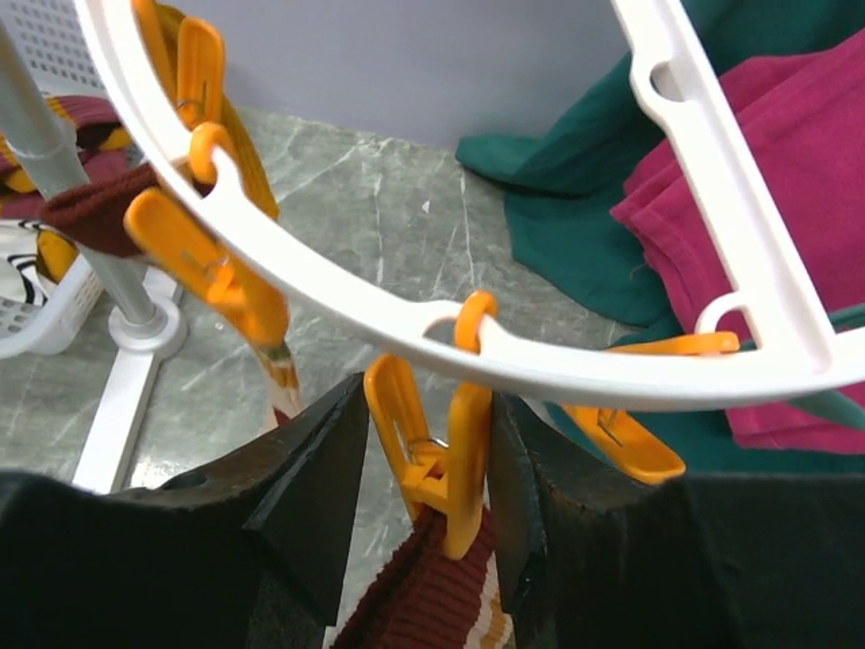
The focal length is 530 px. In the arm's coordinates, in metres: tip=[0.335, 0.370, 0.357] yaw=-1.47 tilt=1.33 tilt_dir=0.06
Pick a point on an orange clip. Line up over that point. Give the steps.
Orange clip: at (439, 476)
Spot straight below the gripper: (423, 387)
Offset right in the picture ~ 0.003 m
Offset up in the picture ~ -0.025 m
Picture right, in the arm's axes = (cos(yaw), sin(yaw)) = (cos(-1.47), sin(-1.47)) = (0.101, -0.995)
Picture up, in the arm's axes = (-sin(yaw), cos(yaw)) = (0.995, 0.101)
Move = offset right * picture right + offset up * picture up = 0.003 * (0.101, -0.995) + (-0.025) * (0.995, 0.101) = (-0.025, -0.006) m
New position = tip + move = (0.335, 0.370) + (-0.025, -0.006) = (0.310, 0.364) m
Length of the move = sqrt((-0.025)**2 + (-0.006)**2) = 0.026 m
Lined up to begin with (within 0.02 m)? 0.026 >= 0.02, so no
